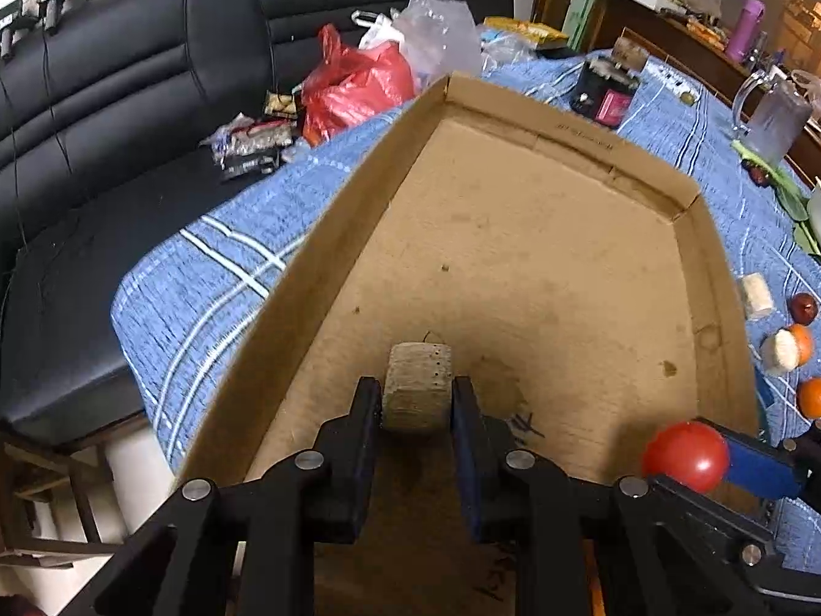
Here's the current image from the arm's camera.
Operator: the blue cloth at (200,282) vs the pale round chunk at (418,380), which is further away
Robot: the blue cloth
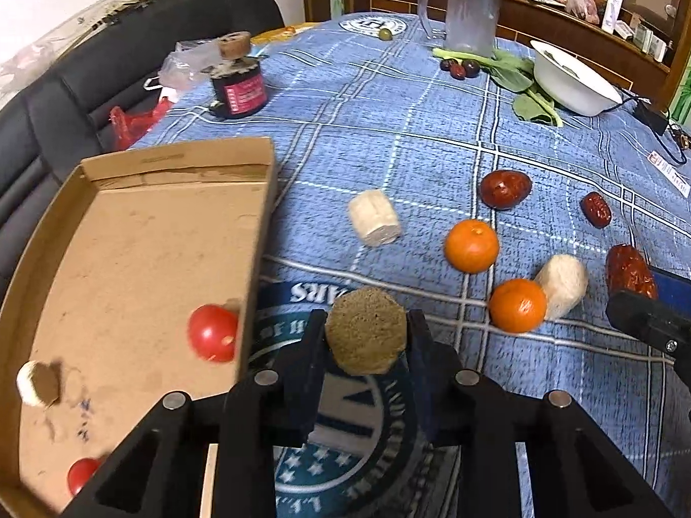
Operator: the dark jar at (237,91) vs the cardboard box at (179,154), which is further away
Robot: the dark jar
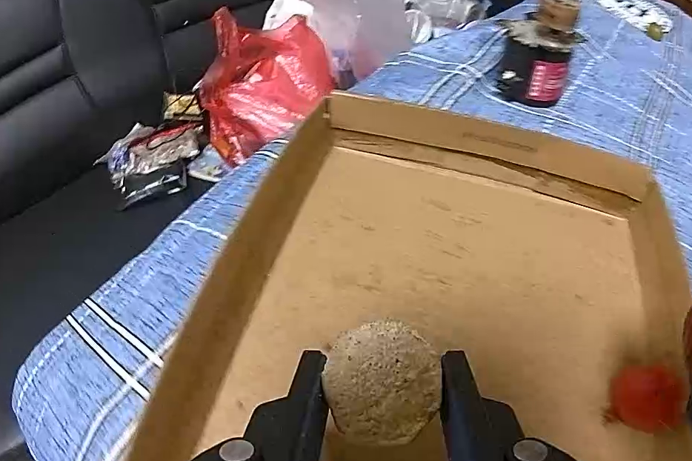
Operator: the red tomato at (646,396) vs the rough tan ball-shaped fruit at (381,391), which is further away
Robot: the red tomato
